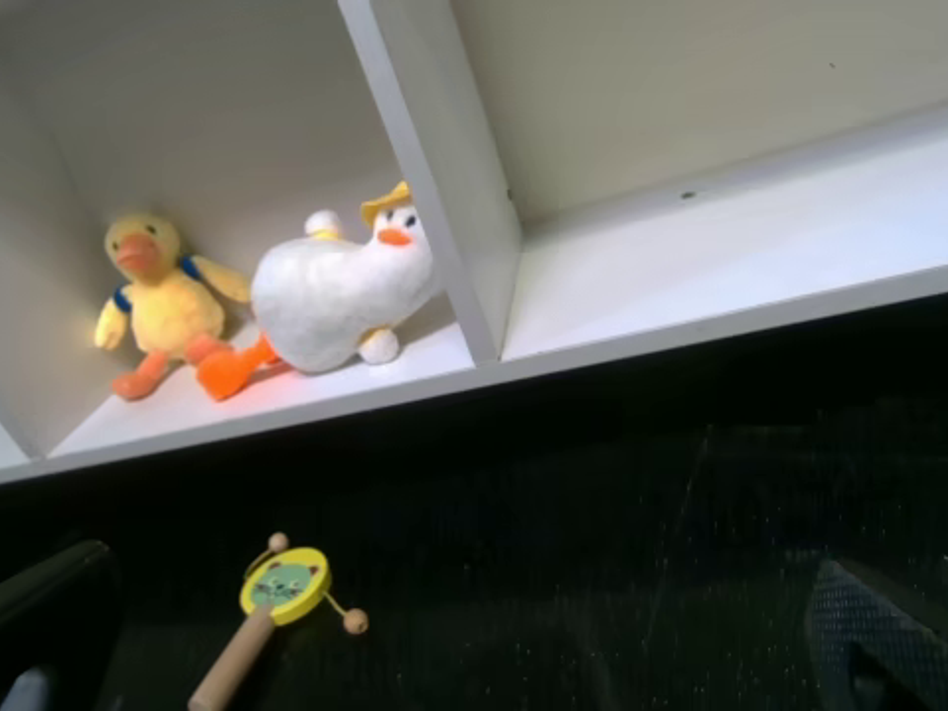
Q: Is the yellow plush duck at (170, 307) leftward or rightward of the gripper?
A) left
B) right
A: A
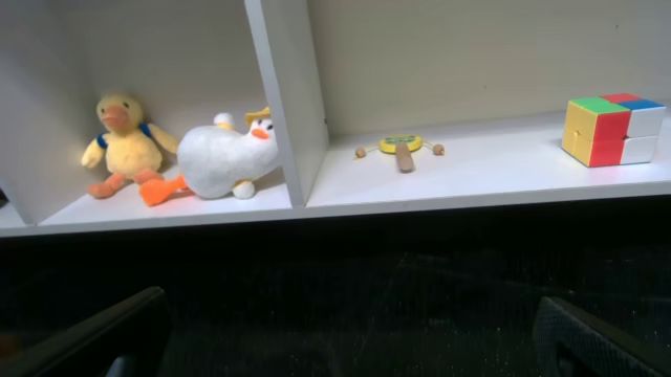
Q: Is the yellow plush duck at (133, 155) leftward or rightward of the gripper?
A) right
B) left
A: B
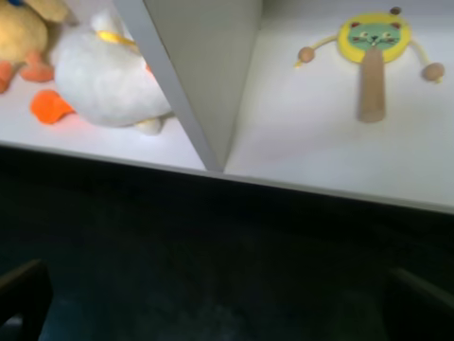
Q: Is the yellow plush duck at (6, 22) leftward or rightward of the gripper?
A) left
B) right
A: A
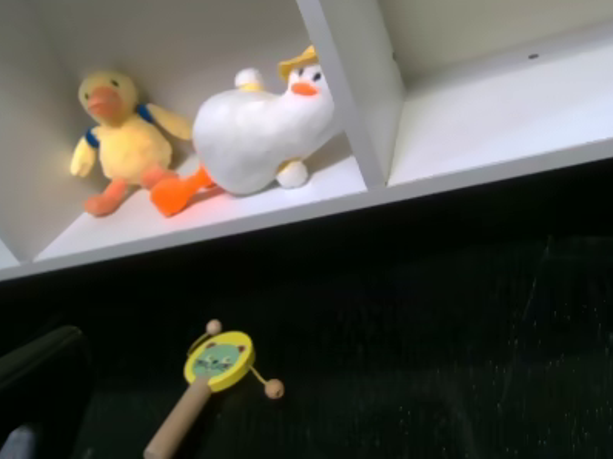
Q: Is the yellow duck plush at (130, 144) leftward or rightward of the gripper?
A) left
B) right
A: A
